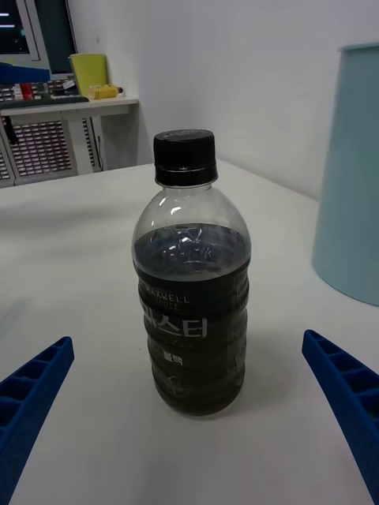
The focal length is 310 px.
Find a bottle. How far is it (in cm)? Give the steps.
Location: (192, 301)
Edge pixels: (136, 272), (247, 272)
Size in the image = 247 − 136 = 111 px
Real size ≈ 6.1 cm
Depth = focal length × real size / size in the image = 310 × 6.1 / 111 = 17.0 cm
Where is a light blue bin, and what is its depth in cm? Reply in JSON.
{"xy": [355, 173], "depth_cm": 27.2}
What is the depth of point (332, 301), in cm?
31.4
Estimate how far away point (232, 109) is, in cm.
73.5
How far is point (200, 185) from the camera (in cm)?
15.3
